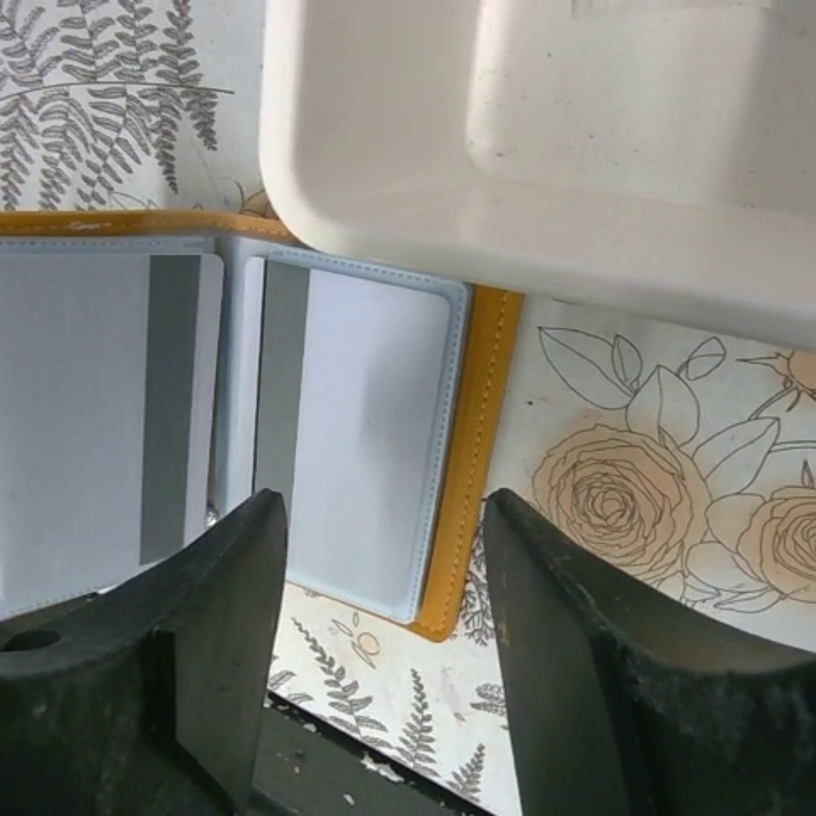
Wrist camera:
**Question:** Distance from the jaw tips to the white tray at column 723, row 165 along the approach axis (centimetres)?
**Answer:** About 4.2 cm along the axis.

**Question:** In this picture, the white tray is left of the gripper or right?
**Answer:** My answer: right.

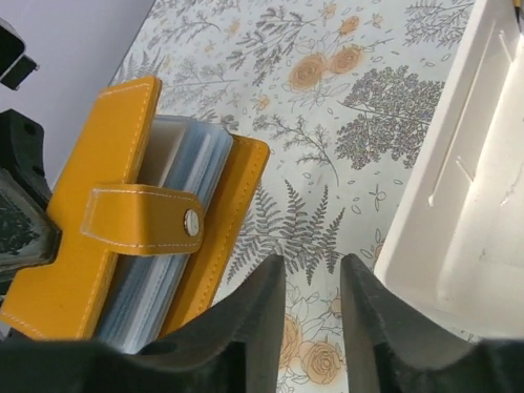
**Question:** Distance from the jaw tips to the white tray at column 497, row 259 along the approach axis (centimetres)?
**Answer:** About 6.0 cm along the axis.

**Question:** In this picture, the card holder at column 119, row 216 is left of the gripper or right?
**Answer:** My answer: left.

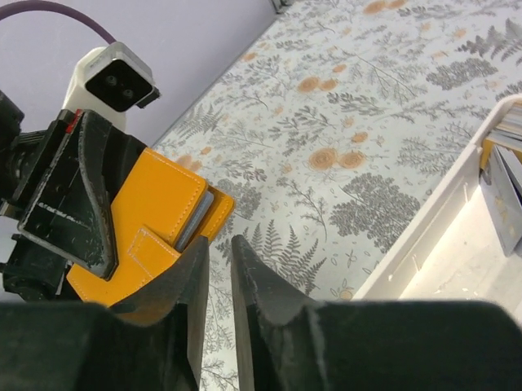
**Question:** Distance from the jaw tips to the white tray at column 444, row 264 along the approach axis (centimetres)?
**Answer:** About 7.8 cm along the axis.

**Question:** In this picture, the white tray is left of the gripper or right?
**Answer:** My answer: right.

